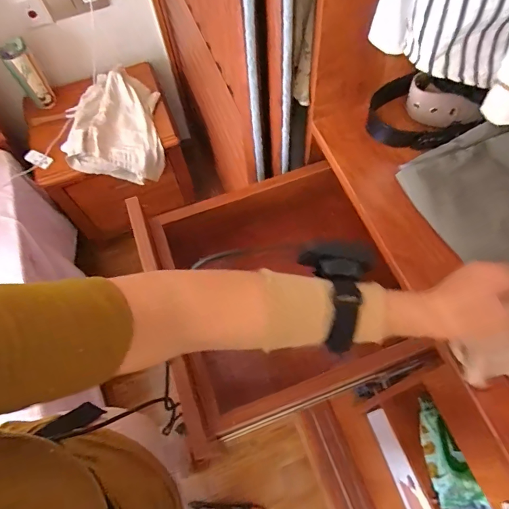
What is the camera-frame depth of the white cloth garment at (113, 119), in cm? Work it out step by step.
Opposite edges: (122, 68), (123, 180)
Actual span across the view ≈ 30.9 cm
Apparent span = √((123 − 122)² + (180 − 68)²) = 112 px
Focal length ≈ 400 px
Depth = focal length × actual span / apparent span = 400 × 30.9 / 112 = 110.4 cm
